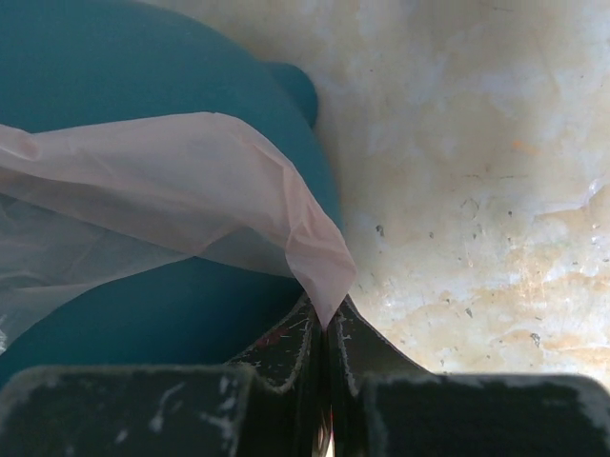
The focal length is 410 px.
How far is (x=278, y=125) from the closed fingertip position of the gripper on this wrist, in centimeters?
6.0

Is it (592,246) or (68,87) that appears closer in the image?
(68,87)

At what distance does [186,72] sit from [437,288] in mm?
140

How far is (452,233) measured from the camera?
178 mm

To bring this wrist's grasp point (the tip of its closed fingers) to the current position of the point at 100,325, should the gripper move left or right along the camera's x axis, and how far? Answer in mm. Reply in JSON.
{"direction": "left", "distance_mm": 67}

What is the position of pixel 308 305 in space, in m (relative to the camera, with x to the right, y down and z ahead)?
(0.001, 0.021, 0.116)

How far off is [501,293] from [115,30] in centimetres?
17.5

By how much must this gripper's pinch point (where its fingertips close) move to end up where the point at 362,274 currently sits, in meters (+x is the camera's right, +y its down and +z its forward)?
(0.023, 0.003, 0.067)

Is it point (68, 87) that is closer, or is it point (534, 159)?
point (68, 87)

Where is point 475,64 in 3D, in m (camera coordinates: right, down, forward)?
(0.064, -0.062, 0.149)

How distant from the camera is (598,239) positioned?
0.145 meters

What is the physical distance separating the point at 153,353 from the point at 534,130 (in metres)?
0.150

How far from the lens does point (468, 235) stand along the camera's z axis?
0.571 feet

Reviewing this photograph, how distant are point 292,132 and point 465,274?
0.330 ft

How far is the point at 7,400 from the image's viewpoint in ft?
0.112

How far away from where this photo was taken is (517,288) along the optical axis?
0.170m

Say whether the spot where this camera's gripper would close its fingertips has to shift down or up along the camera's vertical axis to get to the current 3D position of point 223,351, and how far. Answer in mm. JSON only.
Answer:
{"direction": "down", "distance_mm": 18}

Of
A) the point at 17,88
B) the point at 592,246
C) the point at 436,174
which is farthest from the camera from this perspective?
the point at 436,174

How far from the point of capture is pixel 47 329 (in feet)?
0.402

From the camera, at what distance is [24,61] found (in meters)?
0.117

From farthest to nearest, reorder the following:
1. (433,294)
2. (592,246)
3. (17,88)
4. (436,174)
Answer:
1. (433,294)
2. (436,174)
3. (592,246)
4. (17,88)

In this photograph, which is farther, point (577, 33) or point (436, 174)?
point (436, 174)

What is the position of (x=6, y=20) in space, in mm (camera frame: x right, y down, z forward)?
(-78, -55, 114)

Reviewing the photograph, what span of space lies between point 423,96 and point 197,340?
12.5cm

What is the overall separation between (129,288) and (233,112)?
0.064 meters

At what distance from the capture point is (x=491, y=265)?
17.3cm

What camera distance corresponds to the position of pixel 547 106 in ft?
0.459
